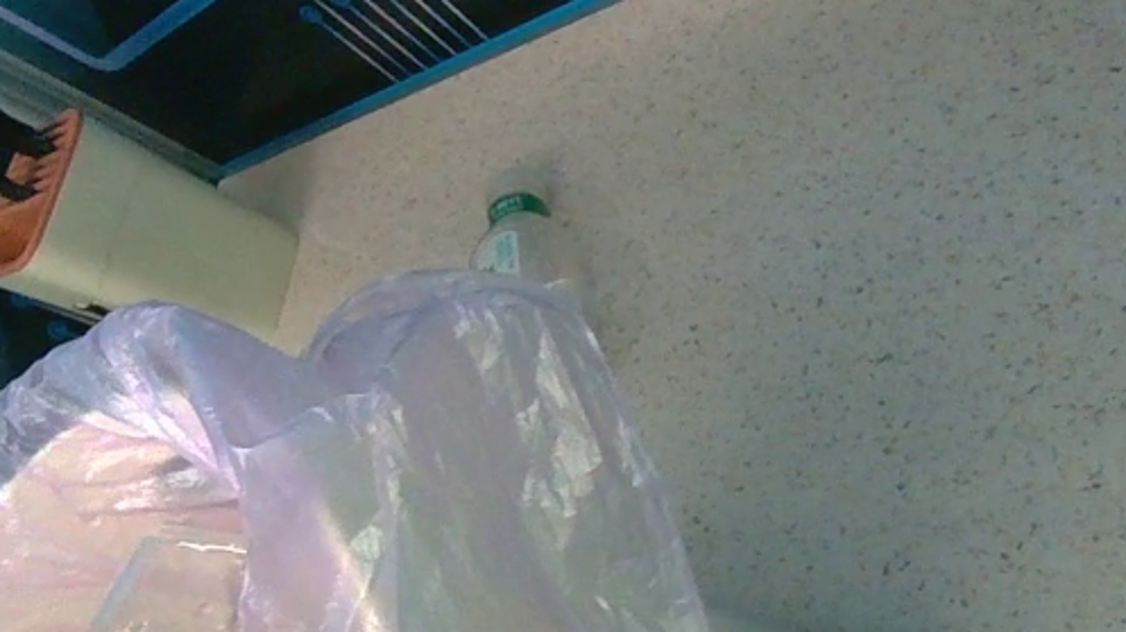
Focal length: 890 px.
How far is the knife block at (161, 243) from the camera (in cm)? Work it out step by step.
Real size: about 20.1 cm
Endpoints: (34, 197), (285, 288)
Size in the image = sqrt((285 - 34)^2 + (288 - 197)^2) = 267 px
Depth = focal length * real size / size in the image = 890 * 20.1 / 267 = 67.0 cm
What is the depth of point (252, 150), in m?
0.92
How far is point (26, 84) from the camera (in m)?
0.84
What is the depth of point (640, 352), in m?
0.50
